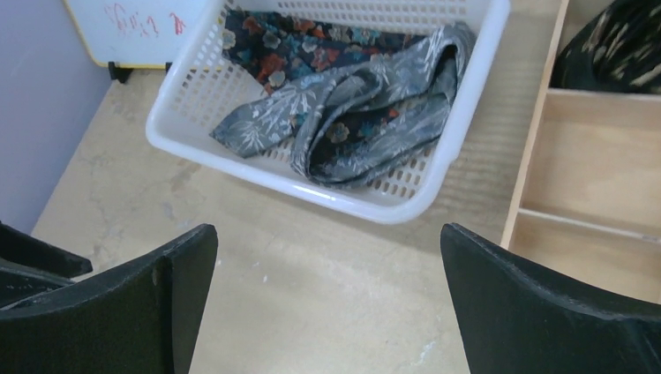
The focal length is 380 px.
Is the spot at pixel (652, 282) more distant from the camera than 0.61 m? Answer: No.
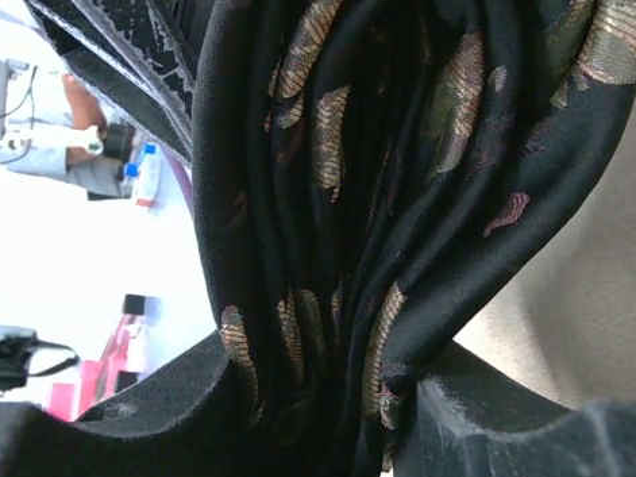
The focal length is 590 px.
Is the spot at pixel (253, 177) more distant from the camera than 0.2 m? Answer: No.
